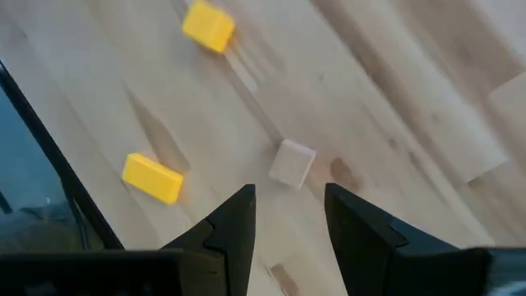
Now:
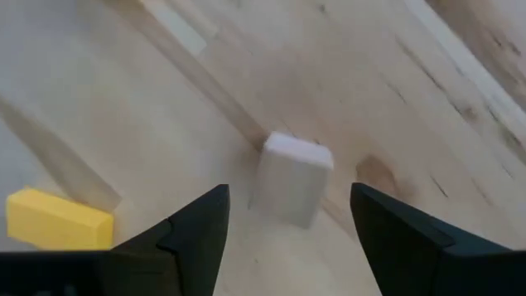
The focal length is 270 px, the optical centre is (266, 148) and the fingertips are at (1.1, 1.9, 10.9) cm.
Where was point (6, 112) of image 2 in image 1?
[136, 106]
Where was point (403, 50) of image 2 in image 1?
[362, 106]
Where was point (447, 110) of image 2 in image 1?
[381, 140]
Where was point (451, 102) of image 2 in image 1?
[383, 136]
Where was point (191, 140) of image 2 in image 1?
[240, 138]
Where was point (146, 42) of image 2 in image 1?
[226, 82]
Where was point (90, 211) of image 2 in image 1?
[171, 172]
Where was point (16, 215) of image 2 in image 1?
[130, 166]
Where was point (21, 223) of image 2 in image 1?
[132, 172]
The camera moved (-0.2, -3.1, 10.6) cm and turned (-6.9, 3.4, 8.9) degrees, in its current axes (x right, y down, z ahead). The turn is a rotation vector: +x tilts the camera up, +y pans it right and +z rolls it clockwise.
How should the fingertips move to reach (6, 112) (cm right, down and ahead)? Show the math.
Same point in image 1: (136, 106)
Lens distortion: small
Without the rotation = (136, 106) rotated by (6.9, -3.4, -8.9) degrees = (105, 93)
Disparity in x = 105 - 6 = 99 px
Pixels from centre = 105 - 266 = -161 px
Depth = (focal length · move right - pixels from centre · move ahead) / disparity = (270 · (-0.2) - (-161) · 10.6) / 99 = (-54 - (-1706.6)) / 99 = 1652.6 / 99 = 16.7 cm
Right of the camera ≈ -16.4 cm
Down from the camera ≈ -2.3 cm
Offset = (right, down, depth) - fingertips = (-16.4, -2.3, 16.7) - (1.1, 1.9, 10.9) = (-17.5, -4.2, 5.8) cm
Between the fingers? no
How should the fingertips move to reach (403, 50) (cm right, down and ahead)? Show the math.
Same point in image 1: (362, 106)
Lens distortion: small
Without the rotation = (362, 106) rotated by (6.9, -3.4, -8.9) degrees = (337, 60)
Disparity in x = 337 - 403 = -66 px
Pixels from centre = 337 - 266 = 71 px
Depth = (focal length · move right - pixels from centre · move ahead) / disparity = (270 · (-0.2) - 71 · 10.6) / (-66) = (-54 - 752.6) / (-66) = -806.6 / (-66) = 12.2 cm
Right of the camera = (x - centre x) · depth / focal length = (403 - 266) · 12.2 / 270 = 6.2 cm
Down from the camera = (y - centre y) · depth / focal length = (50 - 148) · 12.2 / 270 = -4.4 cm
Offset = (right, down, depth) - fingertips = (6.2, -4.4, 12.2) - (1.1, 1.9, 10.9) = (5.1, -6.3, 1.3) cm
Between the fingers? no
